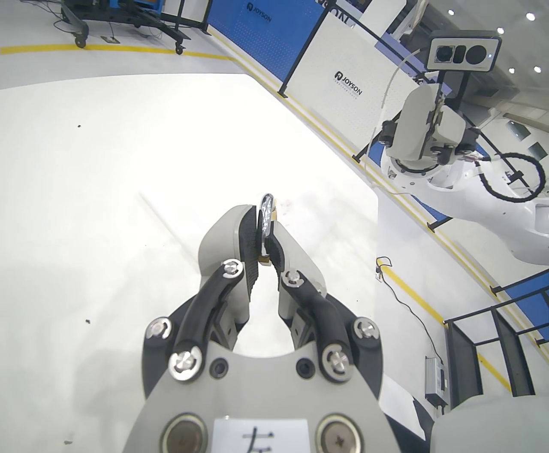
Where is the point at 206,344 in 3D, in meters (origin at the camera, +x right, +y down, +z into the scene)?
(-0.020, 0.039, 0.066)

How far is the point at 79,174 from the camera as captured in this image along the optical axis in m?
0.21

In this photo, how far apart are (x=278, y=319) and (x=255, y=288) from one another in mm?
46

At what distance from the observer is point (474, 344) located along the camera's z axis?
1.66m

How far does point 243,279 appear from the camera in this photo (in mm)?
88

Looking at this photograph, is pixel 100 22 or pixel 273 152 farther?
pixel 100 22

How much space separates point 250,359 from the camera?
2.44 inches

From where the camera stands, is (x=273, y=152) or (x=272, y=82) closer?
(x=273, y=152)

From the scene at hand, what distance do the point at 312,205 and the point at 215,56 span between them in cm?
304.1

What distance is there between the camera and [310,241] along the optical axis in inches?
13.95

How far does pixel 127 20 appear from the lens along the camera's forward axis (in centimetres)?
170.9

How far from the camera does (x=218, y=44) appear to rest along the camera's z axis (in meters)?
2.75

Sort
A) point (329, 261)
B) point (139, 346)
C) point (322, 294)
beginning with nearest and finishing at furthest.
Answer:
point (322, 294), point (139, 346), point (329, 261)

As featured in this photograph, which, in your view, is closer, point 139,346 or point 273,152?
point 139,346

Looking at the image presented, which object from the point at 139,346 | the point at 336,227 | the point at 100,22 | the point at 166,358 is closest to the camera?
the point at 166,358

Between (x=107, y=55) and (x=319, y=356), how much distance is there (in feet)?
7.74

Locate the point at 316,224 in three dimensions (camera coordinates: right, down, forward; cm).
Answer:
(9.5, -0.4, 39.2)

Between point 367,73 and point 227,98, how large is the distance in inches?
105.41

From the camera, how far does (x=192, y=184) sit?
11.15 inches

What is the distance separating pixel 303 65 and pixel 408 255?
2.61 metres

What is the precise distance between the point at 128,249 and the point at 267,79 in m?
3.35

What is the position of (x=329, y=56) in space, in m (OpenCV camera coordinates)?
(0.755, -2.048, 2.366)

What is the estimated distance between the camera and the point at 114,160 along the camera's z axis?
240 millimetres
